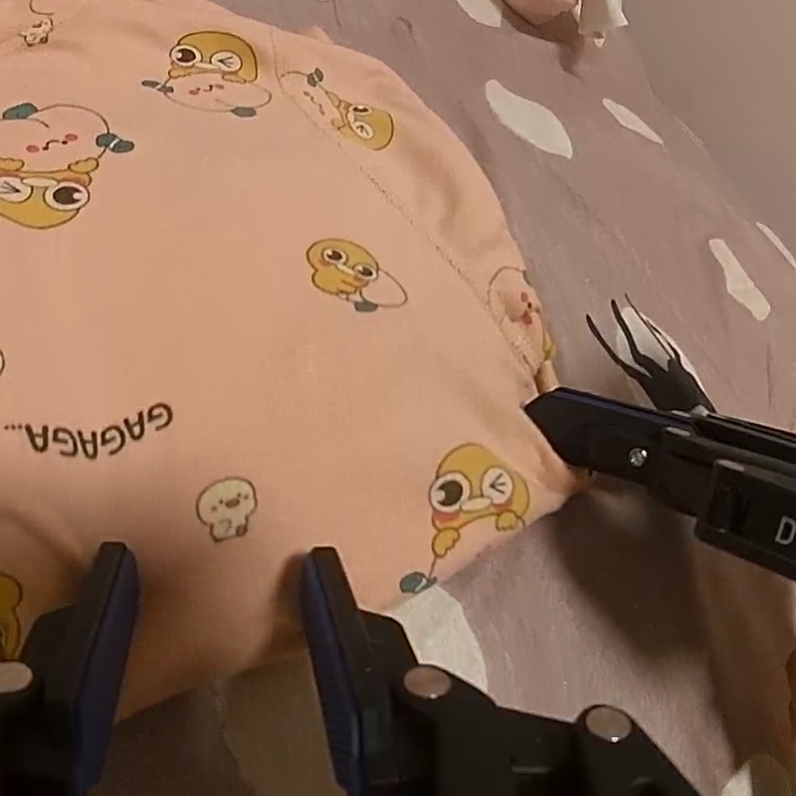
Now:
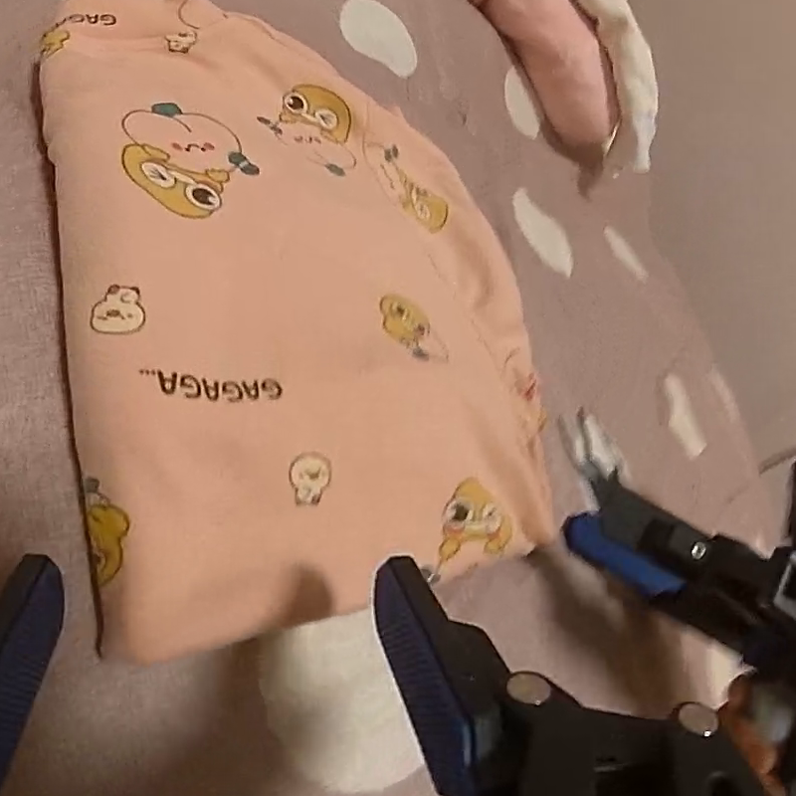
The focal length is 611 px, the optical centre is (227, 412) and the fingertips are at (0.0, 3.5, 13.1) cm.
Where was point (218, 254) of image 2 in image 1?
[90, 258]
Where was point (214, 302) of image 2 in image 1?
[83, 315]
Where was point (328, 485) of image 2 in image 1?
[255, 508]
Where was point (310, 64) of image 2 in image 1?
[197, 13]
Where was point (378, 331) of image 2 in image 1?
[308, 291]
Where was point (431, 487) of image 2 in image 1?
[405, 470]
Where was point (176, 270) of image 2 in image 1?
[37, 293]
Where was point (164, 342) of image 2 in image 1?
[26, 386]
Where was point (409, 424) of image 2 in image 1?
[361, 396]
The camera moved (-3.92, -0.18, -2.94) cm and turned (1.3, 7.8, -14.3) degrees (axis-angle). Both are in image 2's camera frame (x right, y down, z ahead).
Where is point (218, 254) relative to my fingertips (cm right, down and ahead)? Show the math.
In image 1: (90, 258)
Lens distortion: small
Without the rotation = (90, 258) rotated by (-1.3, -7.8, 14.3) degrees = (44, 227)
Disparity in x = 44 - 218 = -174 px
Pixels from centre = 44 - 227 = -183 px
Depth = (focal length * move right - pixels from centre * move ahead) / disparity = (611 * (-3.92) - (-183) * (-2.94)) / (-174) = (-2395.12 - 538.02) / (-174) = -2933.14 / (-174) = 16.9 cm
Right of the camera = (x - centre x) * depth / focal length = (218 - 227) * 16.9 / 611 = -0.2 cm
Down from the camera = (y - centre y) * depth / focal length = (254 - 412) * 16.9 / 611 = -4.4 cm
From the fingertips = (right, down, depth) - fingertips = (-0.2, -4.4, 16.9) - (0.0, 3.5, 13.1) = (-0.2, -7.9, 3.8) cm
Is that point where the fingertips would close? no
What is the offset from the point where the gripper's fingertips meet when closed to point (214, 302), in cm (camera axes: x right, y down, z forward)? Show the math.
In image 1: (83, 315)
Lens distortion: small
Without the rotation = (83, 315) rotated by (-1.3, -7.8, 14.3) degrees = (22, 281)
Disparity in x = 22 - 214 = -192 px
Pixels from centre = 22 - 227 = -205 px
Depth = (focal length * move right - pixels from centre * move ahead) / disparity = (611 * (-3.92) - (-205) * (-2.94)) / (-192) = (-2395.12 - 602.7) / (-192) = -2997.82 / (-192) = 15.6 cm
Right of the camera = (x - centre x) * depth / focal length = (214 - 227) * 15.6 / 611 = -0.3 cm
Down from the camera = (y - centre y) * depth / focal length = (302 - 412) * 15.6 / 611 = -2.8 cm
From the fingertips = (right, down, depth) - fingertips = (-0.3, -2.8, 15.6) - (0.0, 3.5, 13.1) = (-0.3, -6.3, 2.5) cm
Is that point where the fingertips would close? no
